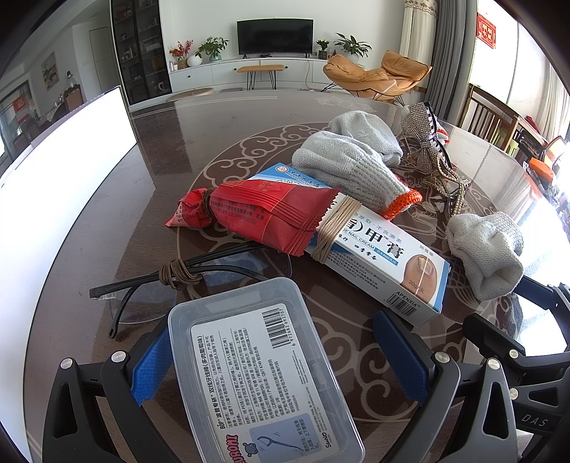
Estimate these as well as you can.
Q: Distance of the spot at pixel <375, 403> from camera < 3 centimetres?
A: No.
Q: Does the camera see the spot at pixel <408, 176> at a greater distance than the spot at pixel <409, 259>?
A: Yes.
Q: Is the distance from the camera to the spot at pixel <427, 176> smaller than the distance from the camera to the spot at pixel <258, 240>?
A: No.
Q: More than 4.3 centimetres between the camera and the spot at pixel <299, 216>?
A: Yes.
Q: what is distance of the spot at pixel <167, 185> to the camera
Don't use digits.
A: Seventeen centimetres.
